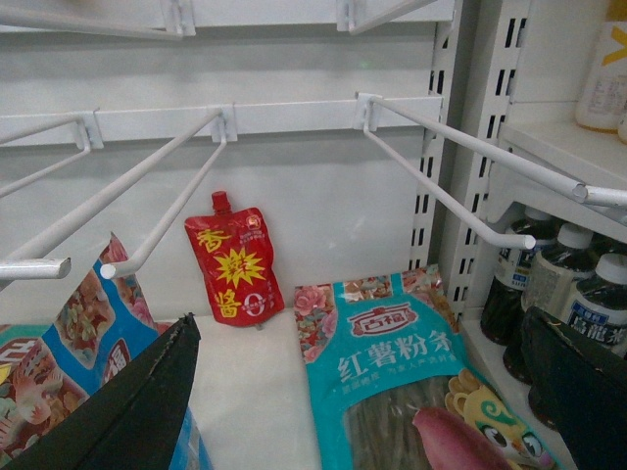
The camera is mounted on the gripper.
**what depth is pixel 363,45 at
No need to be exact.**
Its depth is about 15 in.

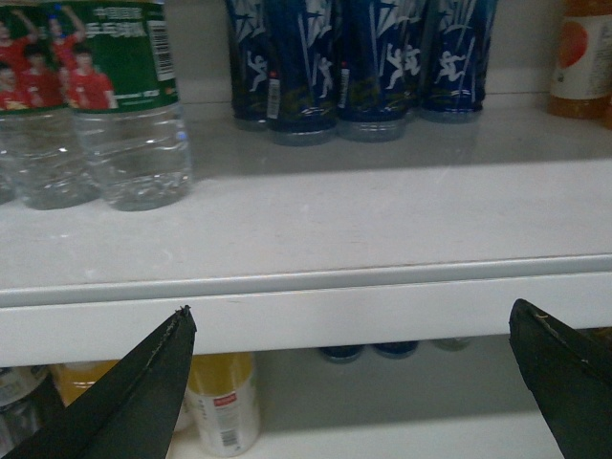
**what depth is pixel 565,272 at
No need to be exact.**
Its depth is about 8 in.

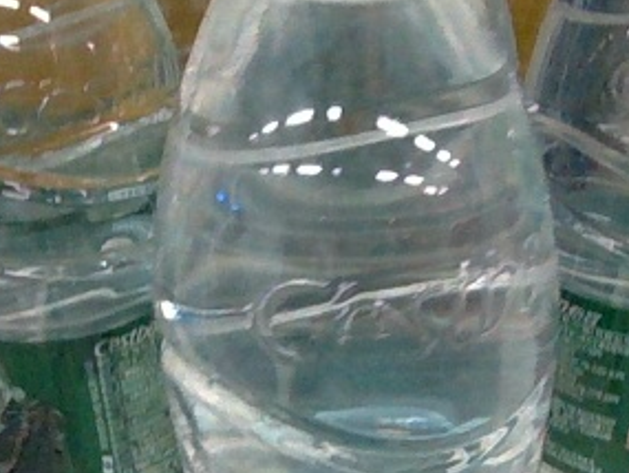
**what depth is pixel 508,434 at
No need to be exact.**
Its depth is about 5 in.

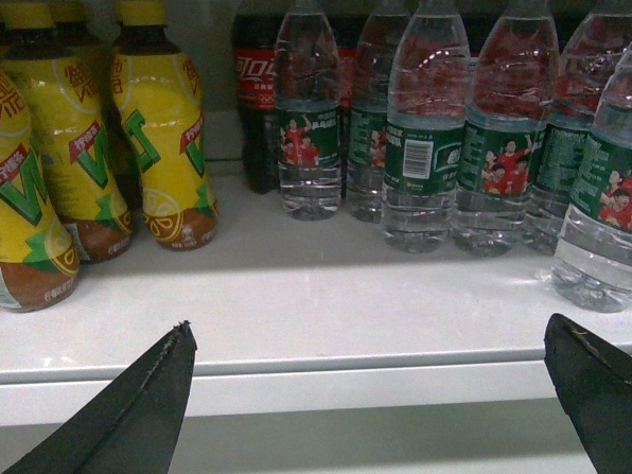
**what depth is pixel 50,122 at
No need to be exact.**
Its depth is about 12 in.

